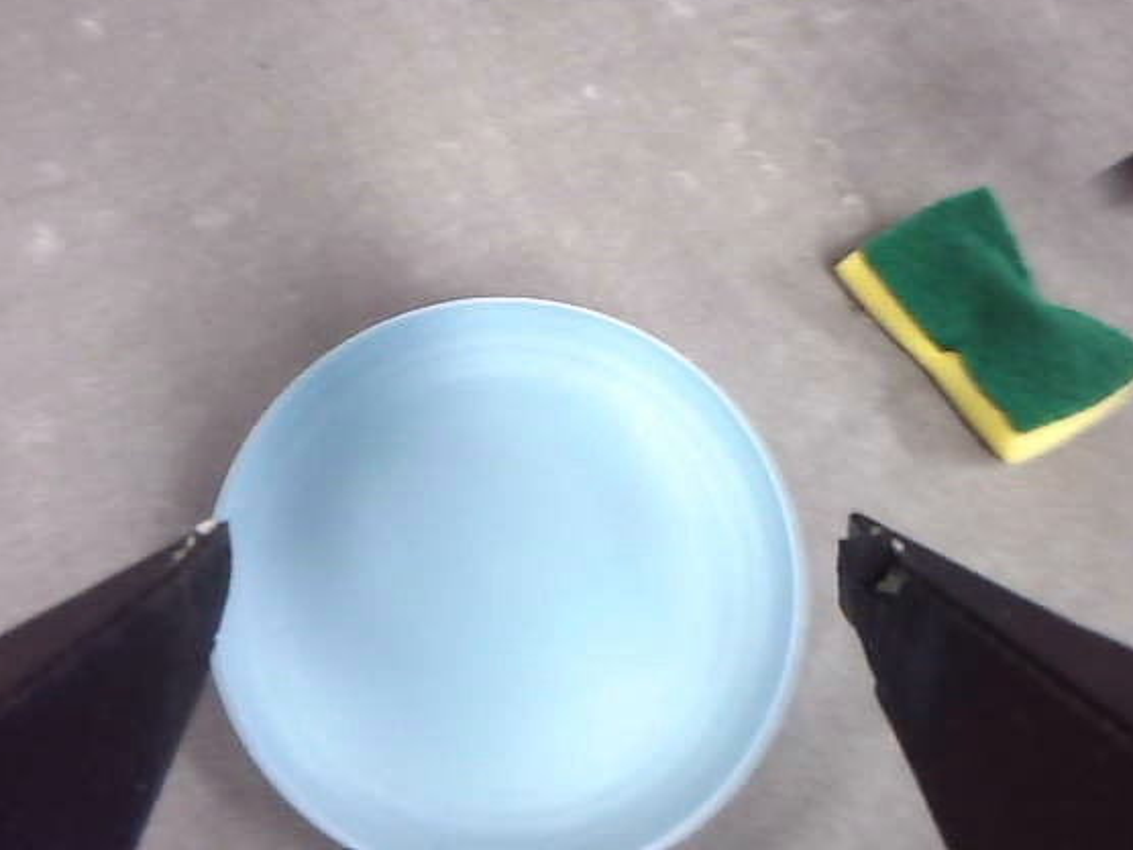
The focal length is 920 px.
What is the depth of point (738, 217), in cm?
42.4
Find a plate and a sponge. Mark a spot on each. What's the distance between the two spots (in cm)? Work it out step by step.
Plate: at (514, 614), depth: about 33.1 cm
Sponge: at (1032, 369), depth: about 34.9 cm
Offset in the image plane: about 21.3 cm
Depth offset = 34.9 - 33.1 = 1.8 cm
Distance = sqrt(offset in the image plane^2 + depth offset^2) = sqrt(21.3^2 + 1.8^2) = 21.4 cm
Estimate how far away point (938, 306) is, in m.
0.37
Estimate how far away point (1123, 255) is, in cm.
42.1
